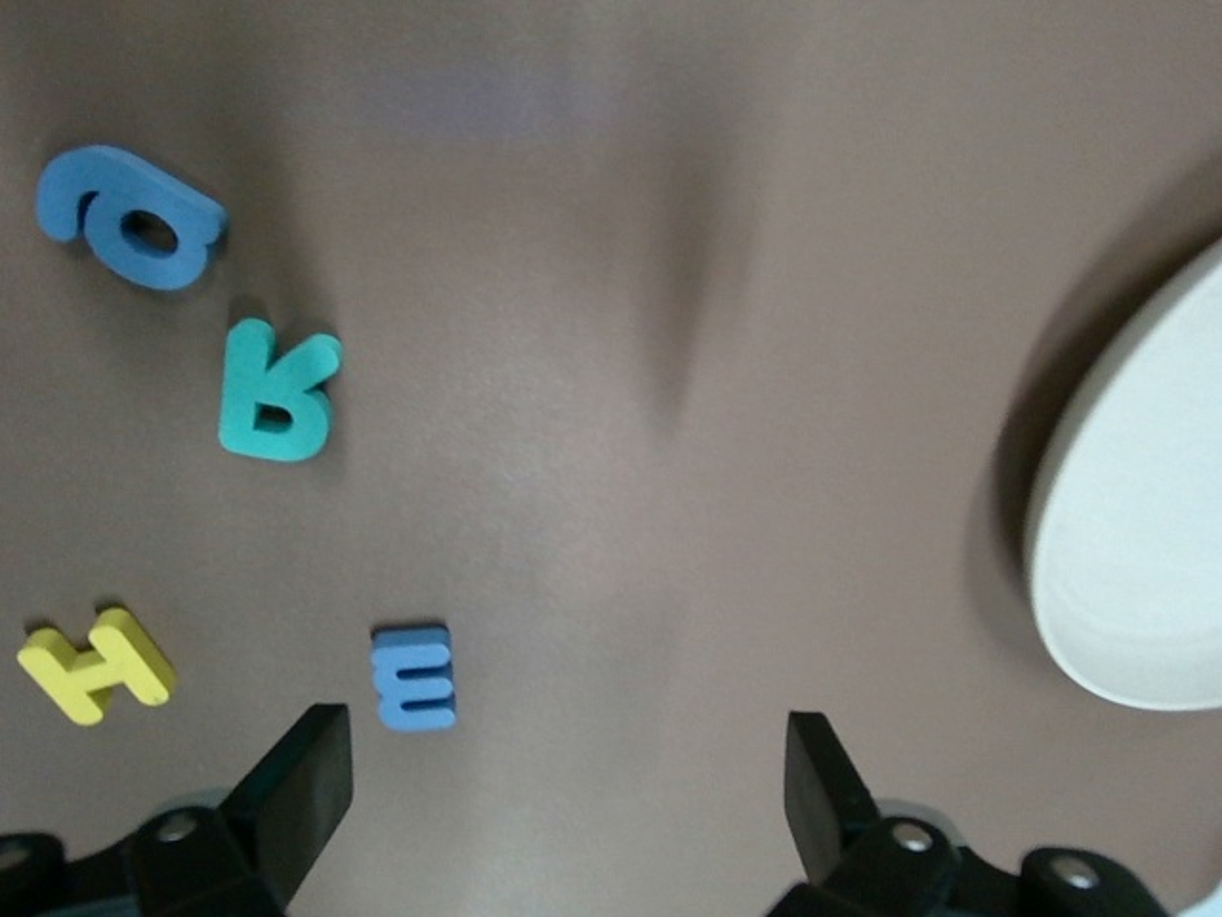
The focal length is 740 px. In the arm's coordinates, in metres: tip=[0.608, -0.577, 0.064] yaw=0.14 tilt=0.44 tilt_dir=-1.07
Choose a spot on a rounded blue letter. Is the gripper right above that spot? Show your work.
Rounded blue letter: pixel (130, 222)
Going straight down, the gripper lands at: (543, 557)
Offset right in the picture ≈ -0.084 m
Offset up in the picture ≈ 0.104 m
Picture right, in the arm's axes = (cos(yaw), sin(yaw)) = (cos(0.14), sin(0.14)) = (0.990, 0.140)
Picture up, in the arm's axes = (-sin(yaw), cos(yaw)) = (-0.140, 0.990)
Move = offset right · picture right + offset up · picture up = -0.084 · (0.990, 0.140) + 0.104 · (-0.140, 0.990) = (-0.098, 0.091) m
Goal = tip + move = (0.608, -0.577) + (-0.098, 0.091) = (0.510, -0.486) m
Distance to move = √((-0.098)² + 0.091²) = 0.134 m
Lined up (within 0.02 m)? 0.134 ≥ 0.02, so no
